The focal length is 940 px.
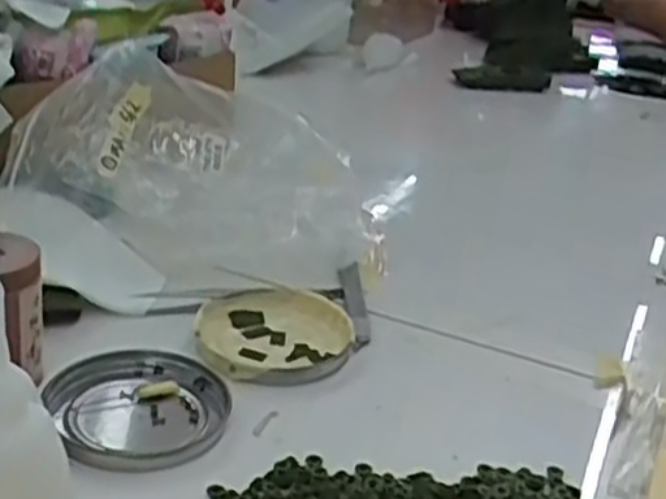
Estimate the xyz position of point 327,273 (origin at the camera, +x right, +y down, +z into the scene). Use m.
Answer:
(-0.003, 0.014, 0.554)

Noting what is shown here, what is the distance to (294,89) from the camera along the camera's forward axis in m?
1.096

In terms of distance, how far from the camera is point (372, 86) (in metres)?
1.097

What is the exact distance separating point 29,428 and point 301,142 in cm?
32.1

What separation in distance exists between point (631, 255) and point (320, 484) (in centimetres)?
71.6

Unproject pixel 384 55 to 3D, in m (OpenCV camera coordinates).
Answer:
(0.060, -0.226, 1.088)

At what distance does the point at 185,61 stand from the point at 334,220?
0.187 m

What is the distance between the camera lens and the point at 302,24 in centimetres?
101.3

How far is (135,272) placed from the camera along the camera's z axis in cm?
51.8

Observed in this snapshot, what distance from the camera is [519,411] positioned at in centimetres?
46.1

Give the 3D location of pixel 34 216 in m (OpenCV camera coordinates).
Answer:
(-0.165, -0.018, 0.521)

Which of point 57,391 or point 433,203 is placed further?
point 433,203

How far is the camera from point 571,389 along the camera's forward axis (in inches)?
18.59

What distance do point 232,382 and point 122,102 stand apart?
0.669ft

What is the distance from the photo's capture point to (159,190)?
54.2 cm

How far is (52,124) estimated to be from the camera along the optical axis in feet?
1.749

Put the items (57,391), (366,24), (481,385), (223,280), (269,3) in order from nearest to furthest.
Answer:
1. (57,391)
2. (481,385)
3. (223,280)
4. (269,3)
5. (366,24)

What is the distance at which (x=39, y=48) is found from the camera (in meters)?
0.593

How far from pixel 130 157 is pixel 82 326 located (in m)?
0.111

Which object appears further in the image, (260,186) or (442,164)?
(442,164)

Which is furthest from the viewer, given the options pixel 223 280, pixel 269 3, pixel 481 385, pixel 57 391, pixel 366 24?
pixel 366 24

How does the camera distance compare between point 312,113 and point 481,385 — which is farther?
point 312,113

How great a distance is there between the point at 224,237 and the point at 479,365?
6.72 inches
